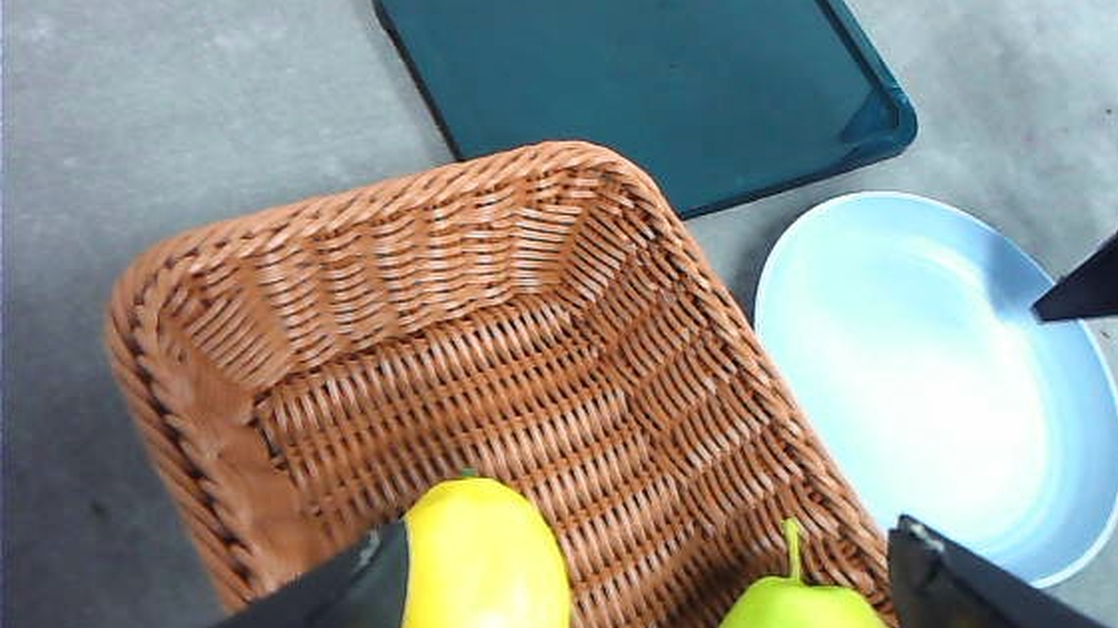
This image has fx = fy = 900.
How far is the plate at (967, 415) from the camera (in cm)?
42.1
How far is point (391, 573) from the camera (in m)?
0.119
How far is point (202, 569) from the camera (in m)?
0.300
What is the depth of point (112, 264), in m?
0.332
